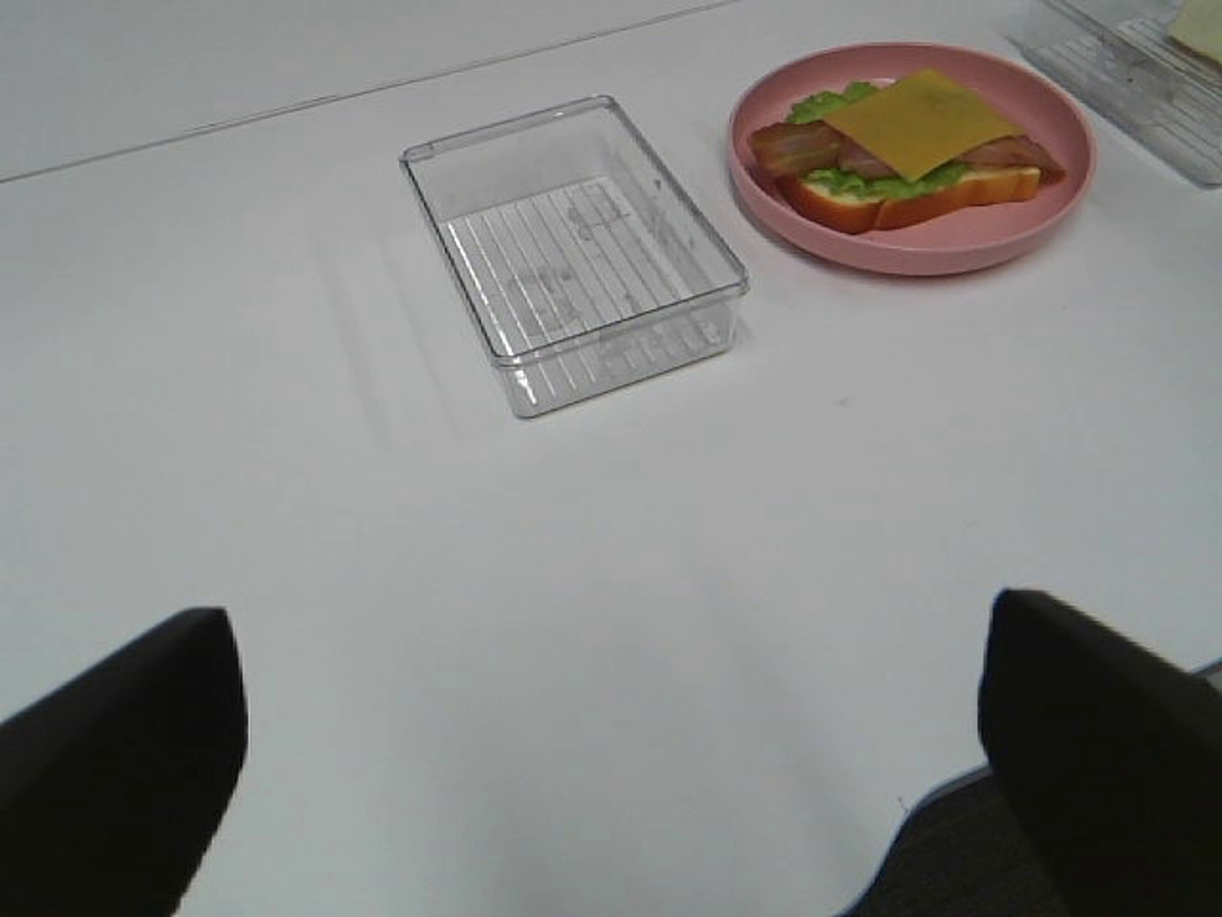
The longest visible dimension of the sandwich is 0.14 m.
The depth of the sandwich is 0.54 m.
Measured from the camera, the bread at pixel <842, 211> is 0.53 m away.
